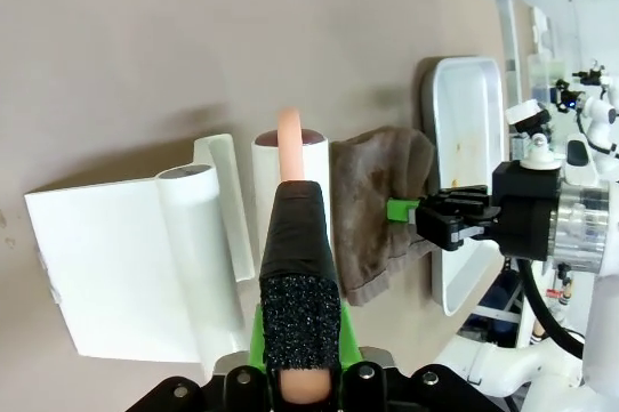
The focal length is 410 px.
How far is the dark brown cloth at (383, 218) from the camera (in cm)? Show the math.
Physical span ≈ 16.8 cm
Endpoints: (381, 128), (386, 288)
Span in the image = √((386 - 381)² + (288 - 128)²) = 160 px
Distance = focal length × physical span / span in the image = 410 × 16.8 / 160 = 43.0 cm
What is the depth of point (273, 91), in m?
0.308
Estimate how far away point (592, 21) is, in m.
2.287
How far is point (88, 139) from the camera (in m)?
0.217
